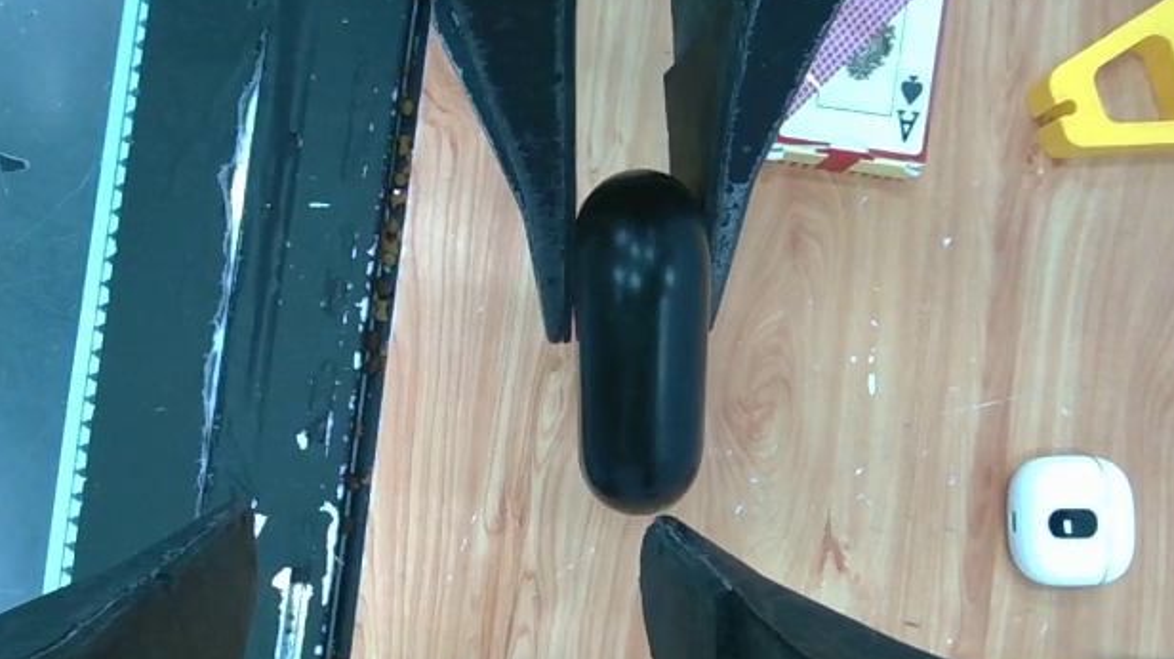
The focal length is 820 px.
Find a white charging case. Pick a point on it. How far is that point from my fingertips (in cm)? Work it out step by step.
Where the fingertips would meet: pixel (446, 527), depth ≈ 14.9 cm
White charging case: pixel (1073, 519), depth ≈ 32.6 cm
Forward = object depth − fingertip depth = 32.6 − 14.9 = 17.7 cm
Right of the fingertips ≈ 24.5 cm
Down from the fingertips ≈ 1.9 cm
Distance = √(forward² + right² + down²) = √(17.7² + 24.5² + 1.9²) = 30.3 cm
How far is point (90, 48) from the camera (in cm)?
36.8
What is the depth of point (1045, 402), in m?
0.350
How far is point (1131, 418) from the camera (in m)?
0.349
